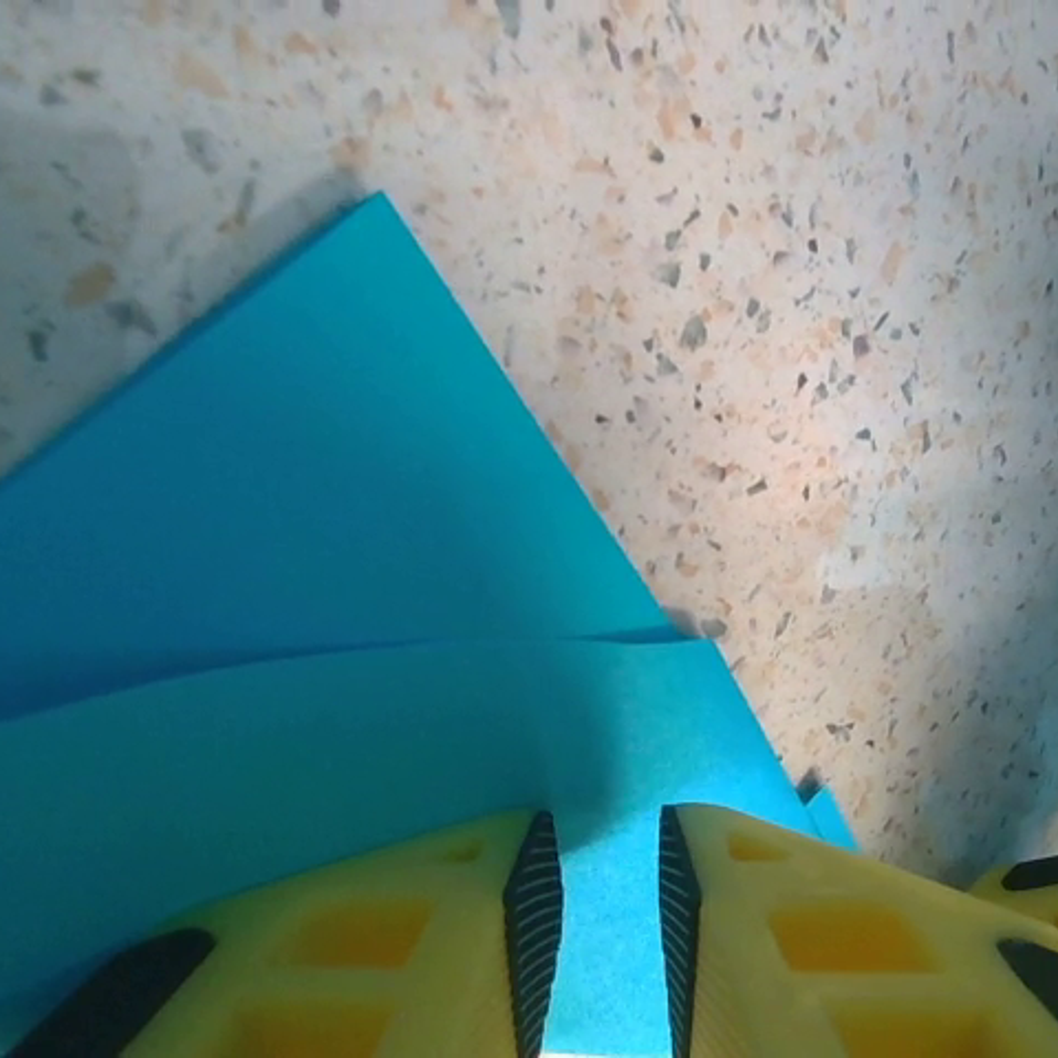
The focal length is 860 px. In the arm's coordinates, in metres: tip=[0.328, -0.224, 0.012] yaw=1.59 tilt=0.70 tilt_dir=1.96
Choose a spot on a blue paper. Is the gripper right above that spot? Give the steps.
Blue paper: pixel (51, 832)
Where the gripper would land: (592, 837)
Offset right in the image ≈ -0.050 m
Offset up in the image ≈ 0.020 m
Image right, in the arm's axes = (cos(yaw), sin(yaw)) = (cos(1.59), sin(1.59)) = (-0.019, 1.000)
Image up, in the arm's axes = (-sin(yaw), cos(yaw)) = (-1.000, -0.019)
Move = offset right × image right + offset up × image up = -0.050 × (-0.019, 1.000) + 0.020 × (-1.000, -0.019) = (-0.019, -0.050) m
Goal = tip + move = (0.328, -0.224) + (-0.019, -0.050) = (0.309, -0.274) m
Length of the move = √((-0.019)² + (-0.050)²) = 0.053 m
Lined up (within 0.02 m)? 0.053 ≥ 0.02, so no
